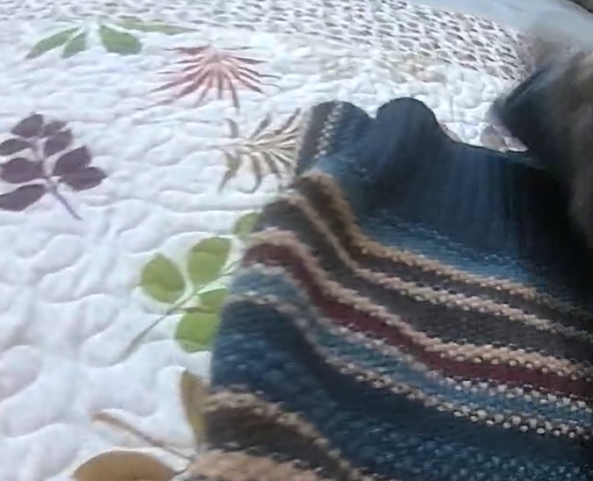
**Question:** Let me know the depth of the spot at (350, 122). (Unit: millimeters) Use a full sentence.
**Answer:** Looking through the camera, the spot at (350, 122) is about 305 millimeters away.

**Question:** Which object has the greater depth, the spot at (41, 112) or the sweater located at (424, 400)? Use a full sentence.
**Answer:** Comparing the sweater located at (424, 400) and the spot at (41, 112), the more distant object is the spot at (41, 112).

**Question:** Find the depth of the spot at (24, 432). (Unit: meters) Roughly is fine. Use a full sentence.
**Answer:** The distance between the lens and the spot at (24, 432) is 0.18 meters.

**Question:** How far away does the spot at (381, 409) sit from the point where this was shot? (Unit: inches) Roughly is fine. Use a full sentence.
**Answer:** The camera is separated from the spot at (381, 409) by 8 inches.

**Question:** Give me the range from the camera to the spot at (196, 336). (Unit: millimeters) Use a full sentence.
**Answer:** Along the camera's viewing axis, the spot at (196, 336) is 230 millimeters out.

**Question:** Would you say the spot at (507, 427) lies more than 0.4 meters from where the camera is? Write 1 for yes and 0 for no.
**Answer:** 0

